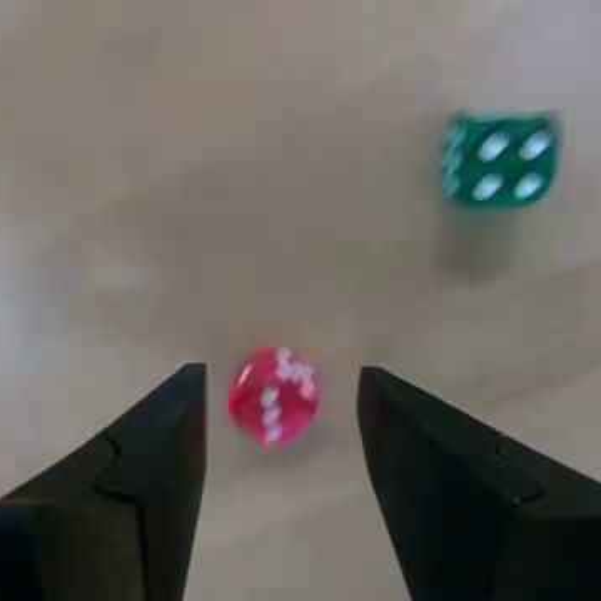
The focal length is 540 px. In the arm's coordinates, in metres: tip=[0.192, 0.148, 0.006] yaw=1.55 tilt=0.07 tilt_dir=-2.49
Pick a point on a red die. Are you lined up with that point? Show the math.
Red die: at (272, 396)
Spot straight below the gripper: (282, 398)
Offset right in the picture: about -0.002 m
Offset up in the picture: about 0.004 m
Picture right, in the arm's axes = (cos(yaw), sin(yaw)) = (cos(1.55), sin(1.55)) = (0.021, 1.000)
Picture up, in the arm's axes = (-sin(yaw), cos(yaw)) = (-1.000, 0.021)
Move = offset right * picture right + offset up * picture up = -0.002 * (0.021, 1.000) + 0.004 * (-1.000, 0.021) = (-0.004, -0.002) m
New position = tip + move = (0.192, 0.148) + (-0.004, -0.002) = (0.188, 0.146) m
Distance to move = sqrt((-0.004)^2 + (-0.002)^2) = 0.004 m
Lined up (within 0.02 m)? 0.004 < 0.02, so yes
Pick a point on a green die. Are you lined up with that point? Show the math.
Green die: at (498, 159)
Spot straight below the gripper: (282, 398)
Offset right in the picture: about 0.031 m
Offset up in the picture: about 0.048 m
Picture right, in the arm's axes = (cos(yaw), sin(yaw)) = (cos(1.55), sin(1.55)) = (0.021, 1.000)
Picture up, in the arm's axes = (-sin(yaw), cos(yaw)) = (-1.000, 0.021)
Move = offset right * picture right + offset up * picture up = 0.031 * (0.021, 1.000) + 0.048 * (-1.000, 0.021) = (-0.047, 0.032) m
New position = tip + move = (0.192, 0.148) + (-0.047, 0.032) = (0.145, 0.180) m
Distance to move = sqrt((-0.047)^2 + 0.032^2) = 0.057 m
Lined up (within 0.02 m)? 0.057 >= 0.02, so no
